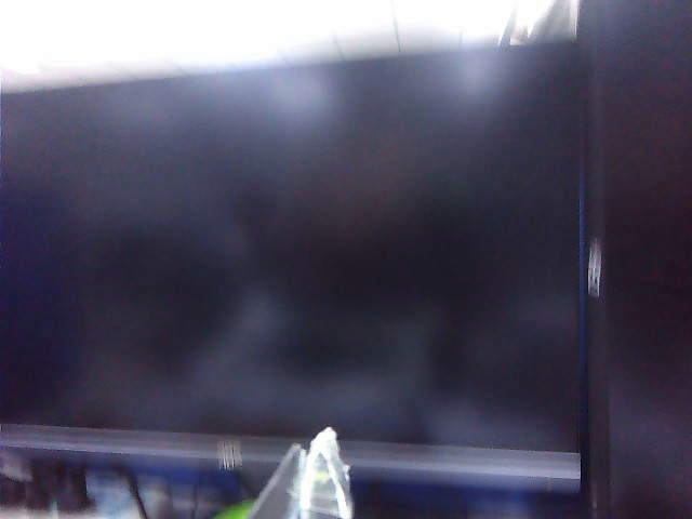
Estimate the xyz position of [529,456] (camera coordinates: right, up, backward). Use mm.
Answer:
(150, -169, -419)

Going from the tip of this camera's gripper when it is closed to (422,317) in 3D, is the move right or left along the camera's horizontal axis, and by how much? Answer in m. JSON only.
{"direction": "right", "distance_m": 0.069}

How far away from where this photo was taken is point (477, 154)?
0.401 m

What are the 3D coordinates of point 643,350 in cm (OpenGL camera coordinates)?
(22.6, -7.2, -38.3)

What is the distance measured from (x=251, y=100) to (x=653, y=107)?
1.042 feet

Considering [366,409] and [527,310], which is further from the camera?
[366,409]

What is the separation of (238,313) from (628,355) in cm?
33.0

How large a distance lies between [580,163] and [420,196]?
0.126 m

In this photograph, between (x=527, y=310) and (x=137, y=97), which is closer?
(x=527, y=310)

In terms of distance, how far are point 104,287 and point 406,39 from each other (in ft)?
1.173

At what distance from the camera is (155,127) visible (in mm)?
452

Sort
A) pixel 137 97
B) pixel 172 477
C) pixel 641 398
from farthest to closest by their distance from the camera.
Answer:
pixel 172 477 > pixel 137 97 > pixel 641 398

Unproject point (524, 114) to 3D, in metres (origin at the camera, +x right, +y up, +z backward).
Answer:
(0.136, 0.113, -0.389)

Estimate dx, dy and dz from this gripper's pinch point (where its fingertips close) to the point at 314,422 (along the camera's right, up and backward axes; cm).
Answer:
(-2.6, -11.4, -35.6)

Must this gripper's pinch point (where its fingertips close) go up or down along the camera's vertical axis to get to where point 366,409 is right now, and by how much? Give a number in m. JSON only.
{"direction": "down", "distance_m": 0.099}

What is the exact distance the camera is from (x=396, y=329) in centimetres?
43.0

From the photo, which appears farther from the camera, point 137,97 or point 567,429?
point 137,97

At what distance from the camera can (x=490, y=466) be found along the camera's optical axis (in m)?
0.424

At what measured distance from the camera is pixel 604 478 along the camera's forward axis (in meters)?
0.415

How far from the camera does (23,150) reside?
0.477m

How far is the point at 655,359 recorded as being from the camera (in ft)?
1.249

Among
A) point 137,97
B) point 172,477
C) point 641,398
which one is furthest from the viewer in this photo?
point 172,477

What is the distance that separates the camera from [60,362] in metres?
0.492

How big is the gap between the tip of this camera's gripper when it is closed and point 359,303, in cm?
33.8

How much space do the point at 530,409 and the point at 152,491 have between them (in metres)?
0.461

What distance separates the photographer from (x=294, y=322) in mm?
447

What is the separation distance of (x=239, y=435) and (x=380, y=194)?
261mm
